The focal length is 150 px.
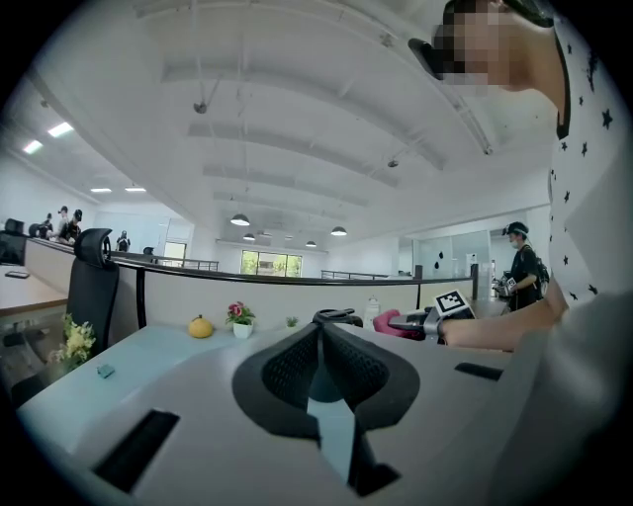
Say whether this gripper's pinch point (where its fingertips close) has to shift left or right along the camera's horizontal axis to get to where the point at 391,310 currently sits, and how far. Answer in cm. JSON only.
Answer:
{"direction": "right", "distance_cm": 18.6}

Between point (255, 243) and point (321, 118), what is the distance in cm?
535.3

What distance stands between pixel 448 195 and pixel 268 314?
429.2 cm

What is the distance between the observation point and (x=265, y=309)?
25.85 inches

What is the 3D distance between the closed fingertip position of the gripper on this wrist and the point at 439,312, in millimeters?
271

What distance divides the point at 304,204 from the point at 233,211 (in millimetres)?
3073

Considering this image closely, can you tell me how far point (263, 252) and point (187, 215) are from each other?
3.238 metres

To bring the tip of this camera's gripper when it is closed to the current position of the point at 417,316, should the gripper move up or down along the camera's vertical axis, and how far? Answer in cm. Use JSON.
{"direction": "down", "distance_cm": 9.5}

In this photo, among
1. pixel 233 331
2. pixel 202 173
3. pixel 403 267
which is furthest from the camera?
pixel 403 267

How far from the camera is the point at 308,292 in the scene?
2.441 feet

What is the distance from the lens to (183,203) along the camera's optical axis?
3.081m

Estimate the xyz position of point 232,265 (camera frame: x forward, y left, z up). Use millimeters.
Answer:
(5985, 3731, -663)

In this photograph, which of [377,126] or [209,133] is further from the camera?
[209,133]

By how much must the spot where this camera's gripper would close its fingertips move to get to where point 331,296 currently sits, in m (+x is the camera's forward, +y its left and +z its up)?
(0.676, -0.065, -0.201)

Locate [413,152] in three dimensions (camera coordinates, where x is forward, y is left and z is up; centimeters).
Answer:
(273.1, -220.1, 225.6)

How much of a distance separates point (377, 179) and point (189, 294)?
14.835ft

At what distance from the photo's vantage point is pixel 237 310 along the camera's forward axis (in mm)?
546

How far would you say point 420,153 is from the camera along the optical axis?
7.964ft

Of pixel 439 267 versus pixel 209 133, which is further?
pixel 439 267

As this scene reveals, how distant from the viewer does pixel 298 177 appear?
4226 millimetres

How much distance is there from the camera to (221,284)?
0.602 m

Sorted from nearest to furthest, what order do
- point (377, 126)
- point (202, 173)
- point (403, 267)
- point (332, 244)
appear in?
point (377, 126)
point (202, 173)
point (403, 267)
point (332, 244)

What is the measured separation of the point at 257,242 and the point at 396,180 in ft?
18.964

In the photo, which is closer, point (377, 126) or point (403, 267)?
point (377, 126)

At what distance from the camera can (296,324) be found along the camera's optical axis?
0.671 meters

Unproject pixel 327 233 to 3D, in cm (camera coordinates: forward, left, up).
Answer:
(702.6, -45.1, 78.8)

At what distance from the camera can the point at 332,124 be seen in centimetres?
237.4
